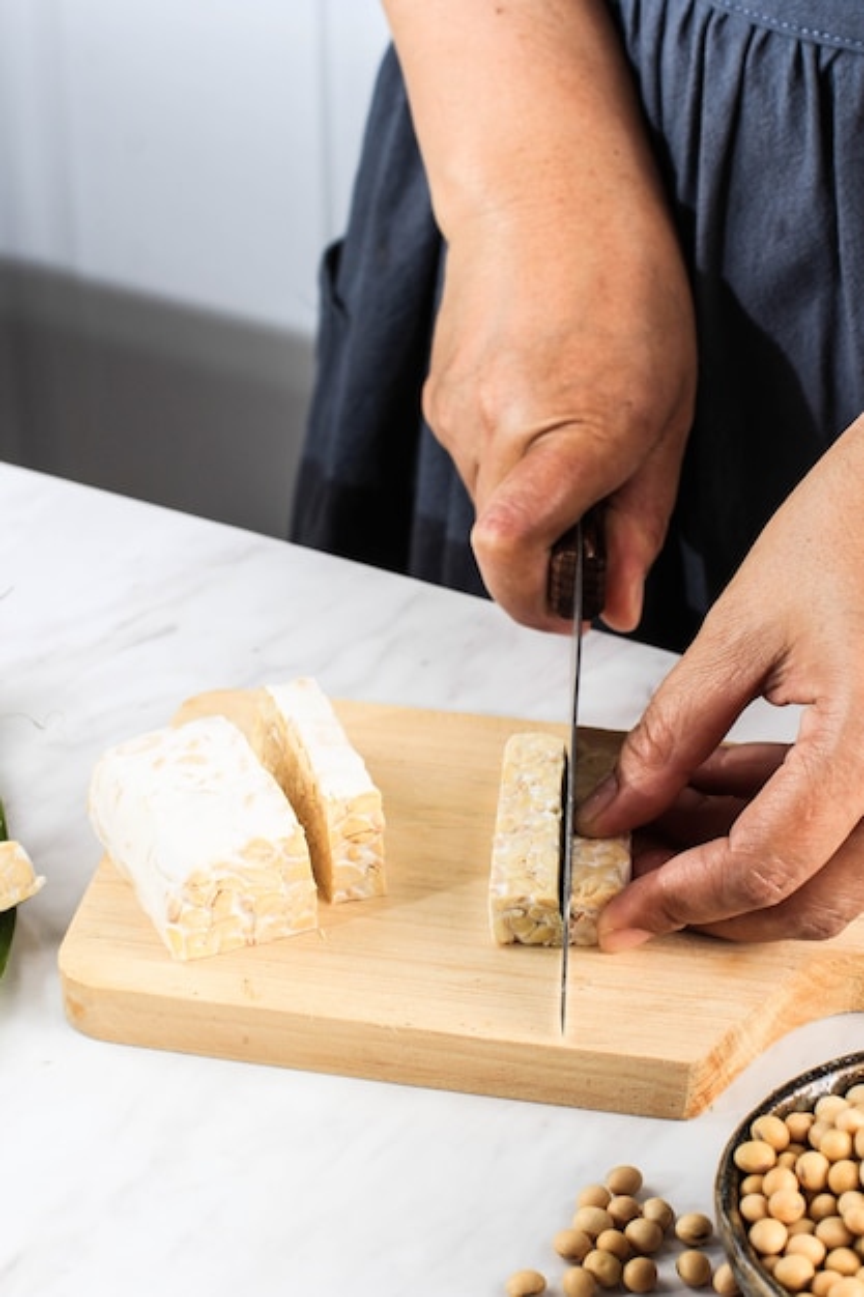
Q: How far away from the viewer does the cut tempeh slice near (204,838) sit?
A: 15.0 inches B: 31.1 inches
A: B
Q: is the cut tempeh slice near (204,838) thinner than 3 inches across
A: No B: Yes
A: B
